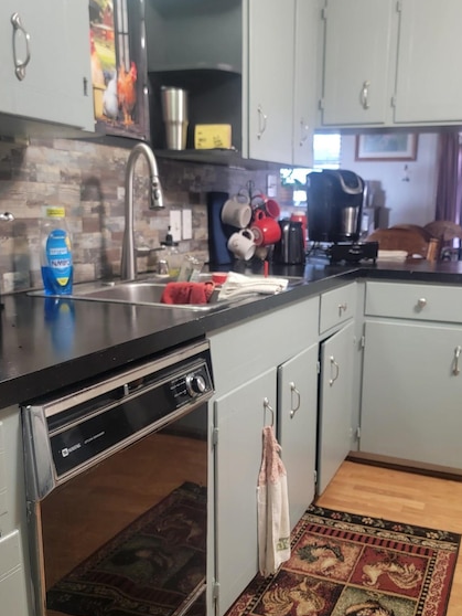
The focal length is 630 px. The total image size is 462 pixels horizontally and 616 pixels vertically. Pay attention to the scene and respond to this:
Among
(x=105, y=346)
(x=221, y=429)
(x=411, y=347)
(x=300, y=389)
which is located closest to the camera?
(x=105, y=346)

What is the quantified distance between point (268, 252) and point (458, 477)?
1.29 m

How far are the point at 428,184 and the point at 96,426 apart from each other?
19.6ft

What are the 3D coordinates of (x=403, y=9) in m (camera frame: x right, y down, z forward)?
(0.77, -1.33, 2.82)

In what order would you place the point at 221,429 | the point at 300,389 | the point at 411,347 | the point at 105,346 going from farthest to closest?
1. the point at 411,347
2. the point at 300,389
3. the point at 221,429
4. the point at 105,346

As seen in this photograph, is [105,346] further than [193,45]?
No

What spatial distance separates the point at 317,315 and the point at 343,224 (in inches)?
32.1

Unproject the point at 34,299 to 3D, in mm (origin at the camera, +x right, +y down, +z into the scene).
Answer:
(-514, -20, 1687)

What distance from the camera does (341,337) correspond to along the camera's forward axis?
247cm

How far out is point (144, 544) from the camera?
126cm

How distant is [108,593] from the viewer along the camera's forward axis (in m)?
1.16

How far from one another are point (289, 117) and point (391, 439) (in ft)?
4.79

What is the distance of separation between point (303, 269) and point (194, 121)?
0.70m

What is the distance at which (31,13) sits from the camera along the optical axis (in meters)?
1.36

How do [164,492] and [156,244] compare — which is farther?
[156,244]

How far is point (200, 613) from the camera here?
1.53 metres

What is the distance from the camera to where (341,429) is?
2572 millimetres

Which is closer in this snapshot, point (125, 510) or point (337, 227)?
point (125, 510)

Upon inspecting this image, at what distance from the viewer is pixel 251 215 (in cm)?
266

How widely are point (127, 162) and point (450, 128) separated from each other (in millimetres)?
1599

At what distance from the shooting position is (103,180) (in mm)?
2081

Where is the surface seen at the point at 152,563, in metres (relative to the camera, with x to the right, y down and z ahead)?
(-0.16, 0.53, 1.30)

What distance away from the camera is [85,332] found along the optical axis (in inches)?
48.4
